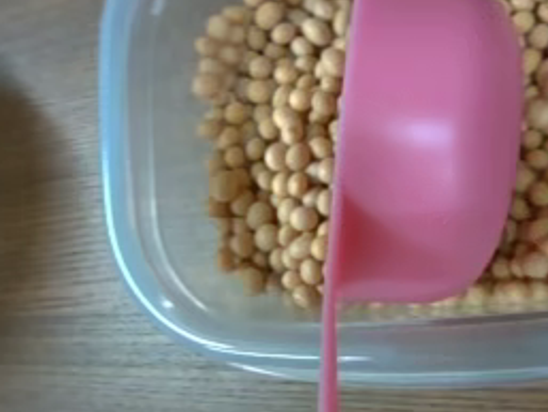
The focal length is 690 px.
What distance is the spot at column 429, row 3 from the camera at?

0.125 m

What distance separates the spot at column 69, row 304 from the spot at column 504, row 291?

0.170 m

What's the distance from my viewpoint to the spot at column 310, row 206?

0.179 m

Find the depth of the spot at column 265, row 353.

0.144 m

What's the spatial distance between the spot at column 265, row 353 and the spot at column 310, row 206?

0.048 m

